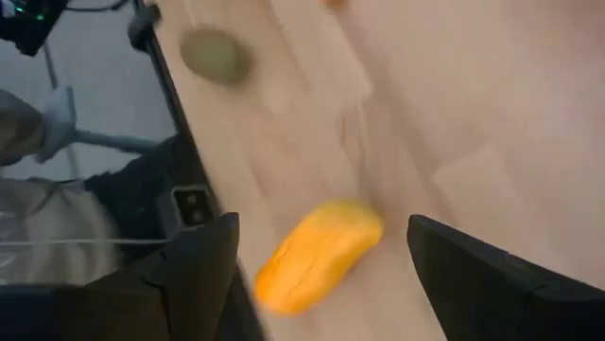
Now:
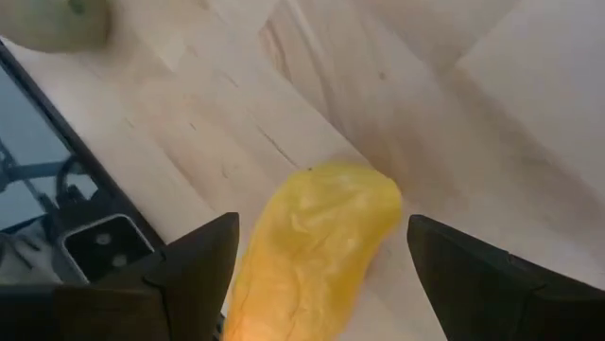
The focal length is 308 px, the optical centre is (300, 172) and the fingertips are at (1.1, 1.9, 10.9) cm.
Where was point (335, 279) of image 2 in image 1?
[337, 258]
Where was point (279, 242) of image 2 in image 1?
[313, 230]
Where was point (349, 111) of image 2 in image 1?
[370, 178]
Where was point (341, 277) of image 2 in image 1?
[341, 258]
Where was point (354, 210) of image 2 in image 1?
[358, 227]
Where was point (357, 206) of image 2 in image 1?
[360, 225]
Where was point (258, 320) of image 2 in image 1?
[288, 267]
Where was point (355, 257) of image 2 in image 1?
[351, 250]
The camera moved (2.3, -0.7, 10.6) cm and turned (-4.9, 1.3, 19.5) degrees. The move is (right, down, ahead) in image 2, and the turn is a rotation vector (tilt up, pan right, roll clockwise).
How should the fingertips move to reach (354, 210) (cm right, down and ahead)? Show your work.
Match in image 1: (358, 227)
Lens distortion: small, but the shift is too small to rely on once the turn is undone
Estimated depth: about 11.2 cm
Right of the camera = (x - centre x) * depth / focal length = (354 - 300) * 11.2 / 308 = 2.0 cm
Down from the camera = (y - centre y) * depth / focal length = (210 - 172) * 11.2 / 308 = 1.4 cm
Offset = (right, down, depth) - fingertips = (2.0, 1.4, 11.2) - (1.1, 1.9, 10.9) = (0.9, -0.5, 0.3) cm
Between the fingers? yes
